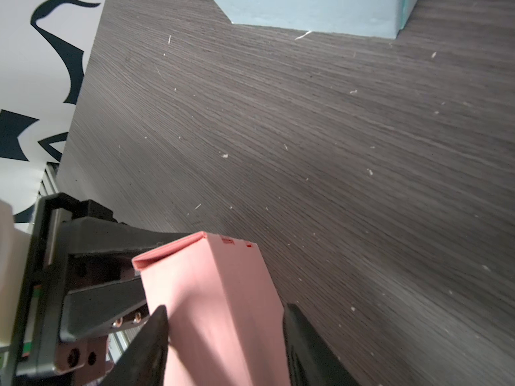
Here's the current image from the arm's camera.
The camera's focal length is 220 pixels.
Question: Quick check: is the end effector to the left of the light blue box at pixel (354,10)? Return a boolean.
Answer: True

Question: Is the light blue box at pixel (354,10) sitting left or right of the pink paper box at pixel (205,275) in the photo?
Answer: right

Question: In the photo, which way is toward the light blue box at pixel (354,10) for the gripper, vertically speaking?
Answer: up

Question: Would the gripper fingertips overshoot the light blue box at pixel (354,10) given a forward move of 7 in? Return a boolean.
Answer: True

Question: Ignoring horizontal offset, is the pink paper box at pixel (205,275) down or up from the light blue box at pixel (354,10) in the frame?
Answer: down

